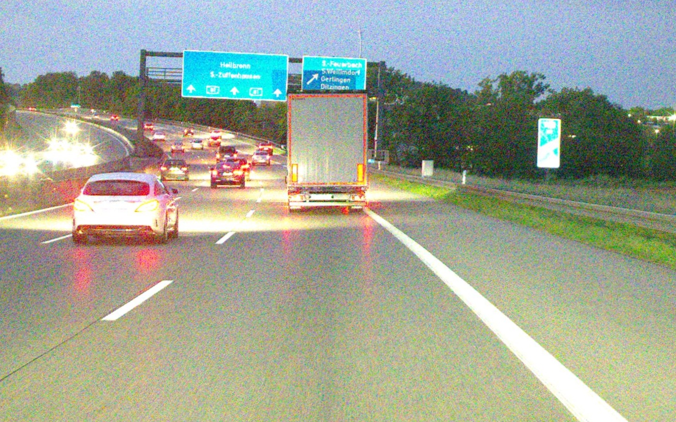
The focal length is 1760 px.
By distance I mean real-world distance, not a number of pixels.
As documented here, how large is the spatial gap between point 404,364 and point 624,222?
25.8m

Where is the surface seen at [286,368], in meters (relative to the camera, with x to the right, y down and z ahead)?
(-0.39, 1.21, 13.60)

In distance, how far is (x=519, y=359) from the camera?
14.3m

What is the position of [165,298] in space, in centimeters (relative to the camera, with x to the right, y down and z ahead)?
(-203, 103, 2081)

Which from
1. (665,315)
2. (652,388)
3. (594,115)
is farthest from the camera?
(594,115)

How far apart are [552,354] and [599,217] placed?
93.7ft

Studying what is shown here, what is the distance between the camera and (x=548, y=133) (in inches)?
2167

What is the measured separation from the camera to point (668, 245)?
29.9m

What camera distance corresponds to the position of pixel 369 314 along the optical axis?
18441 millimetres

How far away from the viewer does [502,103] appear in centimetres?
5520

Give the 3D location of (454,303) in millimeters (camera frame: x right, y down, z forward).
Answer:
(1322, 1045, 20110)

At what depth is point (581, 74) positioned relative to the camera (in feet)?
180

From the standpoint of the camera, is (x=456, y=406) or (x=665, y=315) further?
(x=665, y=315)

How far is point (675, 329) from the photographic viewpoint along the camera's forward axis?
1707cm

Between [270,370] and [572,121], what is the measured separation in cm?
4245

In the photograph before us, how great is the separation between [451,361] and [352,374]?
4.44 ft

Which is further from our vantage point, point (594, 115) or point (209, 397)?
point (594, 115)

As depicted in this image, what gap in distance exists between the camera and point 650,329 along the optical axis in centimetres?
1713

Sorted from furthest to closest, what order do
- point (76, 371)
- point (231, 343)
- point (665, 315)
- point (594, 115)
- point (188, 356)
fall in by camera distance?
1. point (594, 115)
2. point (665, 315)
3. point (231, 343)
4. point (188, 356)
5. point (76, 371)

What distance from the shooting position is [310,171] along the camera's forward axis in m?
54.1

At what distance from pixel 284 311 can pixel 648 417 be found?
8475 millimetres

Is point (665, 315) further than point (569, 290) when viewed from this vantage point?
No

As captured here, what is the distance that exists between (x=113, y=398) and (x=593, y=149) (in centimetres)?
4430
